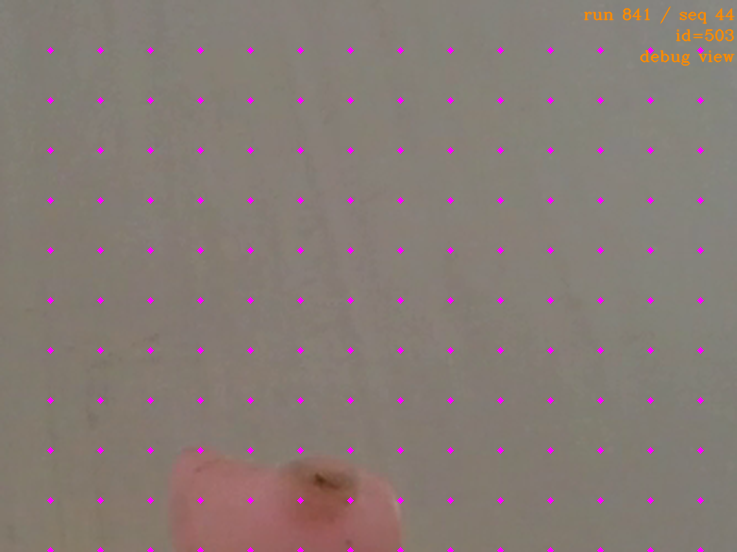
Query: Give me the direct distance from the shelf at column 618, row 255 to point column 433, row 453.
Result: 5.7 centimetres
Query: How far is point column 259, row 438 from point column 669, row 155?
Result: 10.7 centimetres
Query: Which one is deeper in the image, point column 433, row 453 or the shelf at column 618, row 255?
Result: The shelf at column 618, row 255
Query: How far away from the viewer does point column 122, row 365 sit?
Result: 11.9 centimetres
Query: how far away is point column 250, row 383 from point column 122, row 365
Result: 1.9 centimetres
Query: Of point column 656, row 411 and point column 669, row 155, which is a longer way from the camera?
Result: Point column 669, row 155
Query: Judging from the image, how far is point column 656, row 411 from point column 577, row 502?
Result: 2.4 centimetres
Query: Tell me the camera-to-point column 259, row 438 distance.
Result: 12.0 centimetres
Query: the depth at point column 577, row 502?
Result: 13.2 centimetres
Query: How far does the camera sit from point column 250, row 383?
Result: 12.4 centimetres
